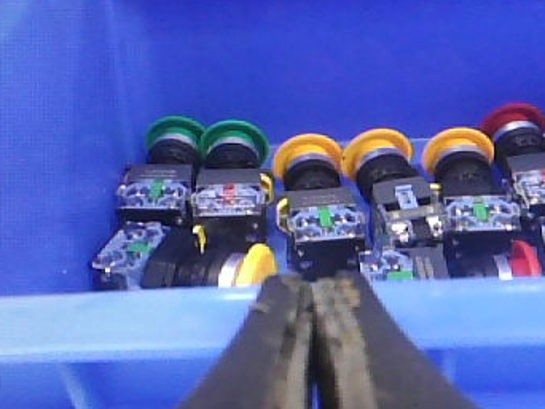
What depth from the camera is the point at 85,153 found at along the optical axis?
35.7 centimetres

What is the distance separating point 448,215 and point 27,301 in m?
0.251

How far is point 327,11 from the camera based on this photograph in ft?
1.358

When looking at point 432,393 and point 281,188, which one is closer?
point 432,393

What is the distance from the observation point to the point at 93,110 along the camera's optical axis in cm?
37.0

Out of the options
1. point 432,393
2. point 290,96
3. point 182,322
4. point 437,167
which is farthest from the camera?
point 290,96

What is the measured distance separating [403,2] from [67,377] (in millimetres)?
319

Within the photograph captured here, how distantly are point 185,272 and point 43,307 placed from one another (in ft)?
0.671

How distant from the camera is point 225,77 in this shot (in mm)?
436

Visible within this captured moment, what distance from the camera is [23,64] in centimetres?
29.5

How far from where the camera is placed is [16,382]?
0.484ft

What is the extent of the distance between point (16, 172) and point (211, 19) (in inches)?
6.67

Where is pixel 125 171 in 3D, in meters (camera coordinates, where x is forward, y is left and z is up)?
(0.411, 0.076, 0.018)

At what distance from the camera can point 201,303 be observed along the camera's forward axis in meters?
0.138

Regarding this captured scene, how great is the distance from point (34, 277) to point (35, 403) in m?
0.151

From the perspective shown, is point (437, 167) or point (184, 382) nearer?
point (184, 382)

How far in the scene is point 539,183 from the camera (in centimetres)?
37.6

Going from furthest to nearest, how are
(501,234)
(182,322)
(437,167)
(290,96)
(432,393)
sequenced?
(290,96)
(437,167)
(501,234)
(182,322)
(432,393)

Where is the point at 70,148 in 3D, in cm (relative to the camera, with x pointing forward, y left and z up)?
(34.0, 8.6, 2.4)

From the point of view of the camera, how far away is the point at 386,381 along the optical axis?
88 mm

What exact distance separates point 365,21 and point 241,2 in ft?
0.221

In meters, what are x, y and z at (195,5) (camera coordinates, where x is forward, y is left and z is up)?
(0.413, 0.041, 0.106)

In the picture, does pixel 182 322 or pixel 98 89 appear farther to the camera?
pixel 98 89
